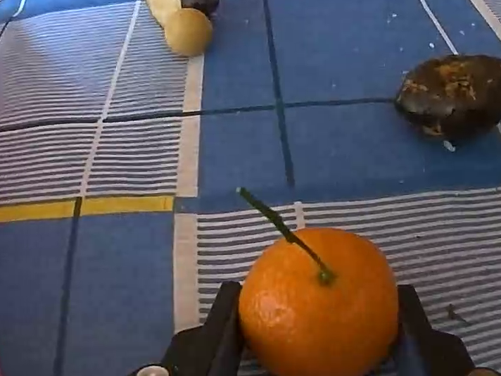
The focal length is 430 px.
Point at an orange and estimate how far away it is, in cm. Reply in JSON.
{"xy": [312, 331], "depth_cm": 9.3}
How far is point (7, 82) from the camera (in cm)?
18.4
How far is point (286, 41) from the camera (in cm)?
21.0
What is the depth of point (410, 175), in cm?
15.9
